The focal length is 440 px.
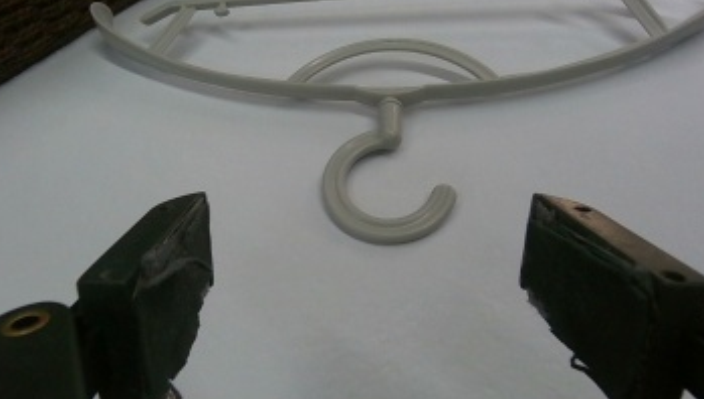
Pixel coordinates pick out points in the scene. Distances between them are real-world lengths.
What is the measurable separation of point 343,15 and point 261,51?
0.220 ft

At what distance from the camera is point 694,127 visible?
23.4cm

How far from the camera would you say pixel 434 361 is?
0.555 ft

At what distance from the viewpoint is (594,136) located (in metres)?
0.233

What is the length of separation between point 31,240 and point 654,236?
0.962 feet

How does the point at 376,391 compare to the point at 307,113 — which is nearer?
the point at 376,391

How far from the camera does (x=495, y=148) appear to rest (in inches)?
9.10

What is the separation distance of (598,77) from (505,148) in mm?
82

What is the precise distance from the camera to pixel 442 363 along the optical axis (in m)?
0.169

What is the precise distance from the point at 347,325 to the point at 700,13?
0.282 m

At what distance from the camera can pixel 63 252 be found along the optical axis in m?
0.206

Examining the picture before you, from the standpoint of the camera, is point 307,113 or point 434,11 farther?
point 434,11

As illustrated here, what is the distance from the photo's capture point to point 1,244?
0.211 m

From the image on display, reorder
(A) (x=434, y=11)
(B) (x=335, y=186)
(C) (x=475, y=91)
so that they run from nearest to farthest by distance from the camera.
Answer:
(B) (x=335, y=186)
(C) (x=475, y=91)
(A) (x=434, y=11)

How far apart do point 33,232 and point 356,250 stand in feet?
0.540

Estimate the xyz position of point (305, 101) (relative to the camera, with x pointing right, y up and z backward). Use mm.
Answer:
(-28, 58, -260)

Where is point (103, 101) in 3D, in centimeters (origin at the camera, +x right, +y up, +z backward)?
(-15.9, 6.3, -27.1)

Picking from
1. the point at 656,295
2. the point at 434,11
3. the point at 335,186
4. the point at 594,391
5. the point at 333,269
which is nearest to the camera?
the point at 656,295

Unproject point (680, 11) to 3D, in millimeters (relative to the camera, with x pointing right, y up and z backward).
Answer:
(215, 124, -294)

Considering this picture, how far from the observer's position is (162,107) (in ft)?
0.866

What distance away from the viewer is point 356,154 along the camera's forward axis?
0.231m

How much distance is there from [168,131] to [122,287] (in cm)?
20.9
